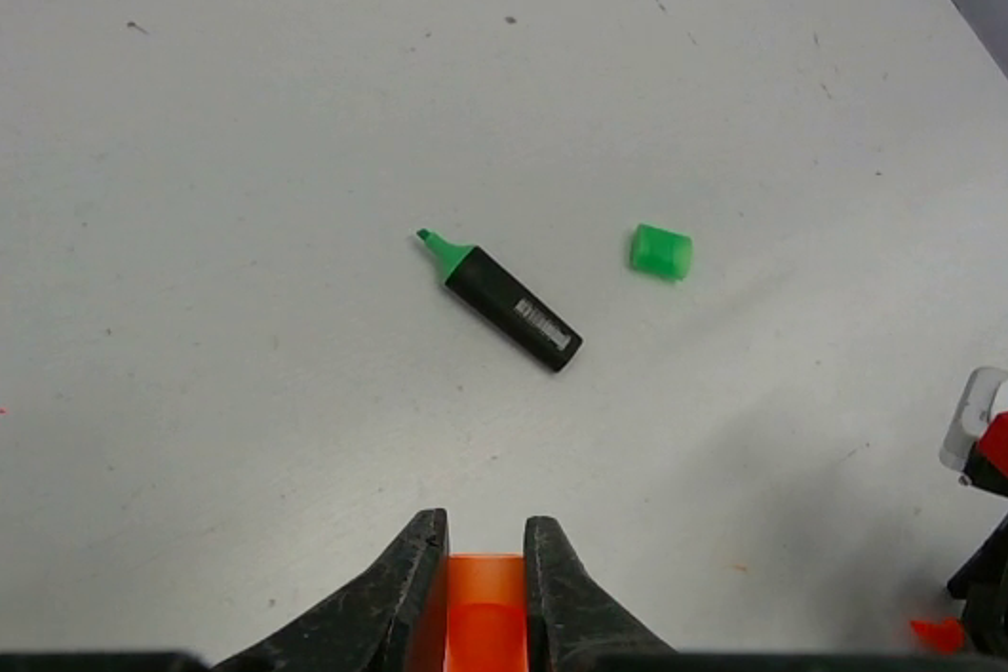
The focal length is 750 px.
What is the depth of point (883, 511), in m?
0.430
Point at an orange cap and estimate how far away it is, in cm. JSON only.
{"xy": [485, 652], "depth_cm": 11.5}
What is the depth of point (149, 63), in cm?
36.5
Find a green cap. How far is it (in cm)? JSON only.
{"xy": [660, 250], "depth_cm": 41.6}
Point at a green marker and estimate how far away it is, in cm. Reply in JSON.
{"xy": [503, 303], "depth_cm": 37.4}
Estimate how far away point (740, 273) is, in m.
0.445
